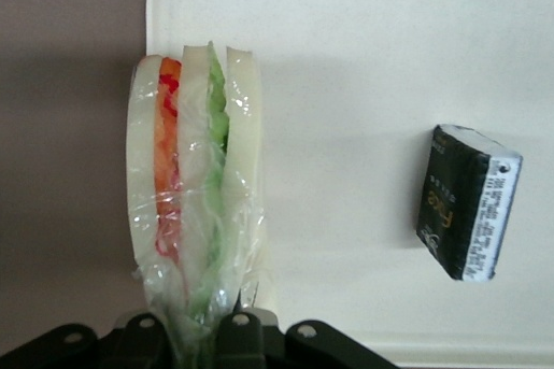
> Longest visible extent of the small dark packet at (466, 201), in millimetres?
~82 mm
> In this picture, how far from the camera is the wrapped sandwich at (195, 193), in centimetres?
~13.1 cm
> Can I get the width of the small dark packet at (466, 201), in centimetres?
~5.3 cm
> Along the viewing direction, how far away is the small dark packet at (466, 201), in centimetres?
~21.7 cm
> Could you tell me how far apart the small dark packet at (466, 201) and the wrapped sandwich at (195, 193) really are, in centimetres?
~15.5 cm
